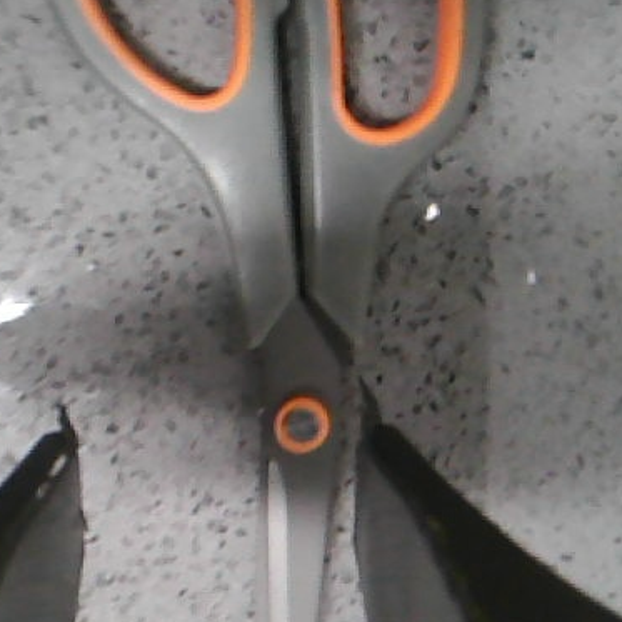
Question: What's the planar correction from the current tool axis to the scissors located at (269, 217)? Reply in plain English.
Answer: The move is 9 millimetres right and 26 millimetres up.

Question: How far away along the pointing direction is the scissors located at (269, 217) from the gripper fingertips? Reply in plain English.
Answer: About 46 millimetres, forward only.

